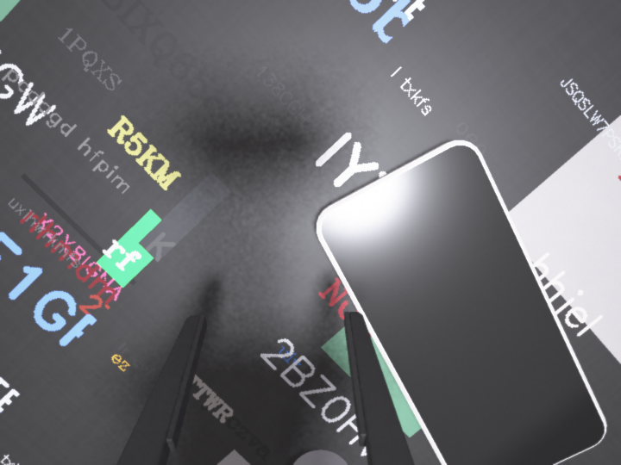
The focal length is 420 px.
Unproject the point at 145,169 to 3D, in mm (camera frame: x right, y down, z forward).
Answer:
(-70, -27, 177)

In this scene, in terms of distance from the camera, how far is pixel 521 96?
6.80 inches

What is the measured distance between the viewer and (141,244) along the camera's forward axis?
0.597ft

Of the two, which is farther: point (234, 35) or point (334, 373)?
point (334, 373)

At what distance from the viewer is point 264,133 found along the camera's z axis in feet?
0.573

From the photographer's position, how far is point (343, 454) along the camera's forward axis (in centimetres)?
19.8

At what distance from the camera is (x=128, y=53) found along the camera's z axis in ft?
0.556

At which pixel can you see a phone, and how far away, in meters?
(461, 313), 0.179 meters

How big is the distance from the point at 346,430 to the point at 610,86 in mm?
188

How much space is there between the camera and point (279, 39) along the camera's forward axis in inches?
6.65

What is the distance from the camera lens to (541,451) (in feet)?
0.621

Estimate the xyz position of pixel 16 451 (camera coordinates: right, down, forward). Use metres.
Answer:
(-0.139, 0.104, 0.197)

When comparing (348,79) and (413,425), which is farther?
(413,425)

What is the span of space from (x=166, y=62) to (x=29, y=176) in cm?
7.6

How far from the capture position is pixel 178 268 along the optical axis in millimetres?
184

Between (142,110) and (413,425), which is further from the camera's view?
(413,425)

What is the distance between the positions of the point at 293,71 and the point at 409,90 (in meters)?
0.048

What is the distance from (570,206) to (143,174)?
0.601ft
